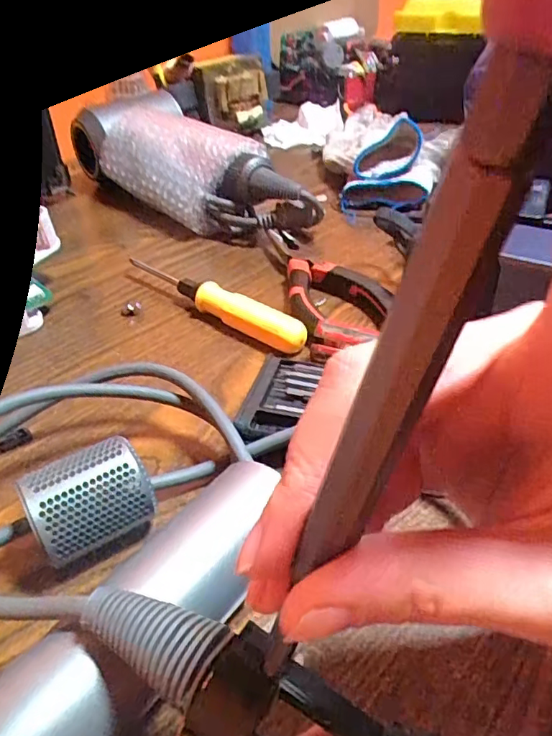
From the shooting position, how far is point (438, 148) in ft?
1.847

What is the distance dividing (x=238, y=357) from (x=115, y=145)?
0.937ft

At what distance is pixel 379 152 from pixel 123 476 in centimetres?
38.8

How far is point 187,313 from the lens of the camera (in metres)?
0.370

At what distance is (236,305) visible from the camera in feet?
1.128

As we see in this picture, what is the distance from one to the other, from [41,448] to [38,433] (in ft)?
0.034

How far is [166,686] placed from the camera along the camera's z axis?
140 mm

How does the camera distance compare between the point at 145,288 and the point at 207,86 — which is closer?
the point at 145,288

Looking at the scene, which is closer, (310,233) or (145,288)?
(145,288)

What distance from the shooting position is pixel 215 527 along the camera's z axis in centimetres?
20.5

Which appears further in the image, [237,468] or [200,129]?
[200,129]

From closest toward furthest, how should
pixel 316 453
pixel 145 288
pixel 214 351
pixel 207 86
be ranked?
pixel 316 453, pixel 214 351, pixel 145 288, pixel 207 86

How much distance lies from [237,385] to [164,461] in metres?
0.064

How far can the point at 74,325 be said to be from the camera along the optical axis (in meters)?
0.362

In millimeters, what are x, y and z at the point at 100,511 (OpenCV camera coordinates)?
(-67, 54, 212)

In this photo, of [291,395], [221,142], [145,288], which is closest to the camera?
[291,395]

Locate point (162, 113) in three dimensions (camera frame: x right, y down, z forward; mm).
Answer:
(-103, -231, 507)

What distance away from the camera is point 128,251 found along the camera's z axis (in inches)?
17.53

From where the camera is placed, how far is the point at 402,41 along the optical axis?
0.643 metres

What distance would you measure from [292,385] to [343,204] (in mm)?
268

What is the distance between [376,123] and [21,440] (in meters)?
0.512

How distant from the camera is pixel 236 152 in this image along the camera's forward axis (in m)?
0.441

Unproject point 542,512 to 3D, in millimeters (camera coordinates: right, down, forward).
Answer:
(51, 28, 107)
